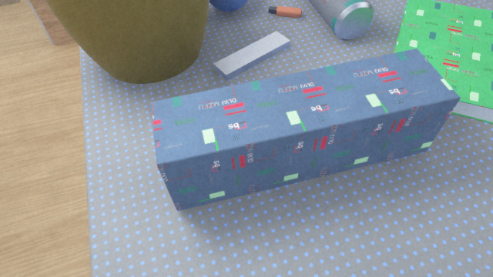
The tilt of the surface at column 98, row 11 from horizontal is 89°.
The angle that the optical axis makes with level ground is 52°.
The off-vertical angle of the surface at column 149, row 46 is 11°.
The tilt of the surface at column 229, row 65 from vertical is 90°.
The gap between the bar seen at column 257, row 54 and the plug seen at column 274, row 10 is 45 millimeters.
